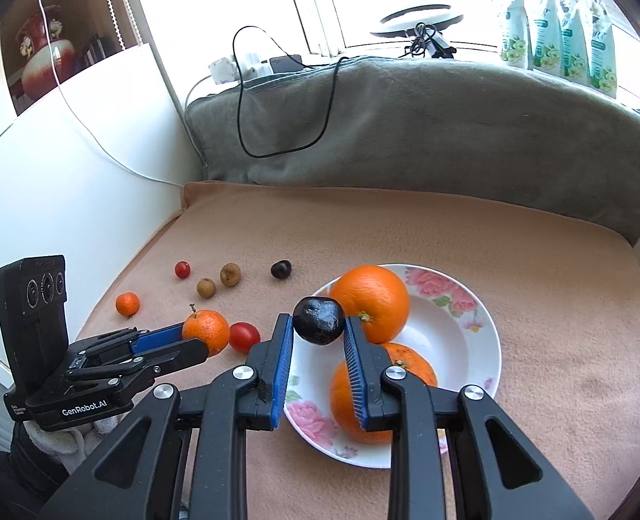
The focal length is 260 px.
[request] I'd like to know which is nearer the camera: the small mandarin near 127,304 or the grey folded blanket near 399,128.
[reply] The grey folded blanket, I think.
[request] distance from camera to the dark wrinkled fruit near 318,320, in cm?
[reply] The camera is 12 cm from the dark wrinkled fruit near 318,320.
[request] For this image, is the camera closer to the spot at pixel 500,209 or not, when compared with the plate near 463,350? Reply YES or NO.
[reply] NO.
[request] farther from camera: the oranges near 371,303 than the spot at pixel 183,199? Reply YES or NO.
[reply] NO.
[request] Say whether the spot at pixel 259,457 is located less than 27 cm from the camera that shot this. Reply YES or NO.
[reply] YES.
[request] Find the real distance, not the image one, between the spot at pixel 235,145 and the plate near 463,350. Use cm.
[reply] Best guess: 47 cm.
